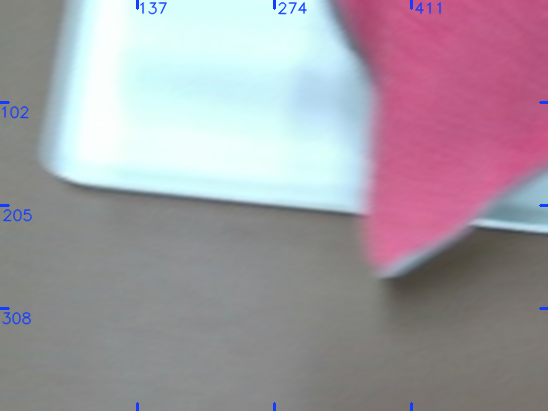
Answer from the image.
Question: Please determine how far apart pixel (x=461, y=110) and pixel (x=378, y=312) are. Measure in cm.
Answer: 10.6 cm.

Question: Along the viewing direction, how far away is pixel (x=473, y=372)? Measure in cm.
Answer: 28.1 cm.

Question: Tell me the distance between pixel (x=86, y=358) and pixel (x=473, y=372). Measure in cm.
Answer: 14.4 cm.

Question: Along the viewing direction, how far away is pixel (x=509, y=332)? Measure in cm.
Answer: 28.4 cm.

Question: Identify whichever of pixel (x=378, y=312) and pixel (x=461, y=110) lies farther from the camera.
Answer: Pixel (x=378, y=312).

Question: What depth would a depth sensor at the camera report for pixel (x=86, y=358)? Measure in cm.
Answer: 29.0 cm.

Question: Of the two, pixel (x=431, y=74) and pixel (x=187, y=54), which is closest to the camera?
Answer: Pixel (x=431, y=74).

